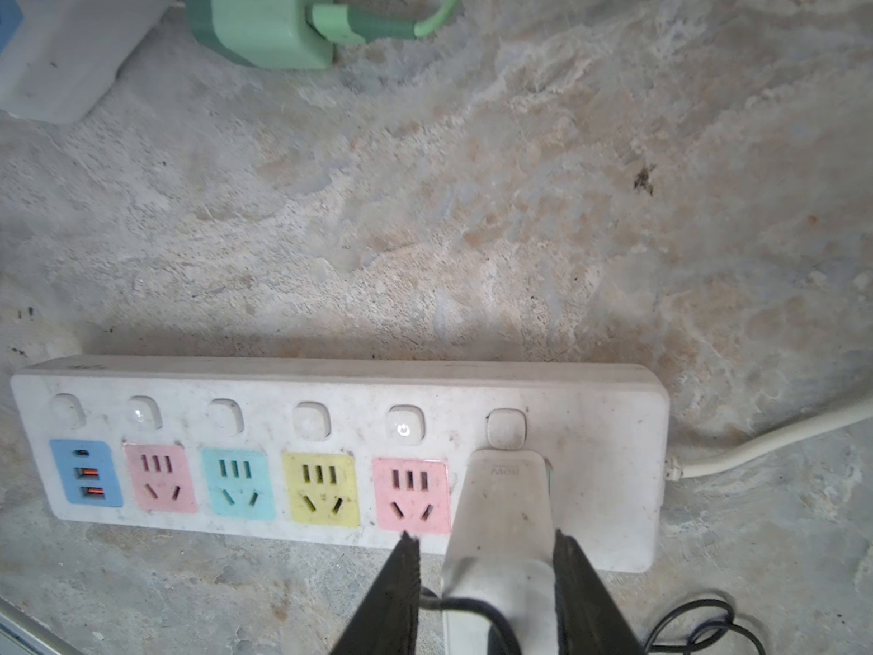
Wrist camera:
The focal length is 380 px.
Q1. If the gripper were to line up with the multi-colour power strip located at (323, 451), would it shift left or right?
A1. left

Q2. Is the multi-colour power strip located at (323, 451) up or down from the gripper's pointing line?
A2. down

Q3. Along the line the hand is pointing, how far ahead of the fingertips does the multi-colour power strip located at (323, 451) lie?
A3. ~2.7 in

